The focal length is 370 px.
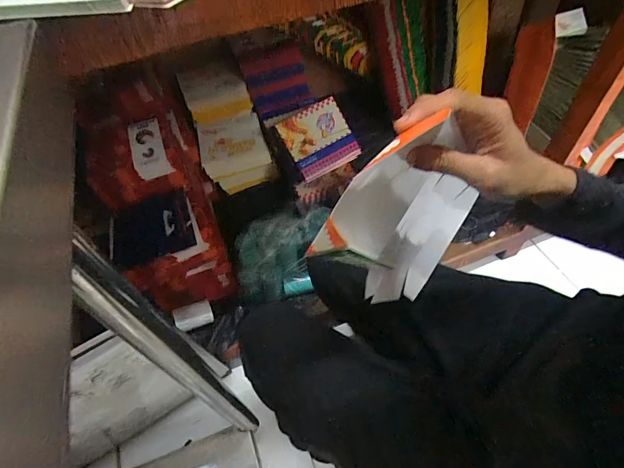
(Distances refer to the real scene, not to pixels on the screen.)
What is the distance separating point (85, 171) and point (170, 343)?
1.660ft

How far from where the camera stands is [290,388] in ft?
1.59

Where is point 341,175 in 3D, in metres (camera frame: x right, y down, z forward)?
(0.082, -0.163, 1.029)

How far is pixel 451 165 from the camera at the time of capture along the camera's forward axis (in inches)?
10.79

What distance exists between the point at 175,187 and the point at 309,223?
324mm

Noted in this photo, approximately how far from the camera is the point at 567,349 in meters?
0.37

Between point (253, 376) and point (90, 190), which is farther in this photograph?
point (90, 190)

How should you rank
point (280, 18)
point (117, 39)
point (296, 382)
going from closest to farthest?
point (117, 39), point (280, 18), point (296, 382)

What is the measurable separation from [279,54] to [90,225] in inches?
28.02

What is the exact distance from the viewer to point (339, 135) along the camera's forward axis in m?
0.97

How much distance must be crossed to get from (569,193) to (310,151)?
2.349ft

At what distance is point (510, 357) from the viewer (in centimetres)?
40.3

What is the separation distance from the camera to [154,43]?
32.8 cm

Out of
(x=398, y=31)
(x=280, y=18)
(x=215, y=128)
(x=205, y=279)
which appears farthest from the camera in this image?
(x=215, y=128)

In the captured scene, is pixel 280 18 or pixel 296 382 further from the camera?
pixel 296 382

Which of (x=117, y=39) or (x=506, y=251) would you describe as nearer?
(x=117, y=39)

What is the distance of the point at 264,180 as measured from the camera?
108.7 cm

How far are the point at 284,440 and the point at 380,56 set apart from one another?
3.460 ft

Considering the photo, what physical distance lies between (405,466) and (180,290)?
590mm

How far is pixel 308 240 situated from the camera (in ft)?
2.96

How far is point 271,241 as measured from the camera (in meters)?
0.89

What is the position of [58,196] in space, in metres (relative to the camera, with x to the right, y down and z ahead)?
(-0.109, -0.016, 0.158)

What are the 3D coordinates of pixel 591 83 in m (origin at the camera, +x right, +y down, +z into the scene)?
(0.484, -0.261, 0.635)
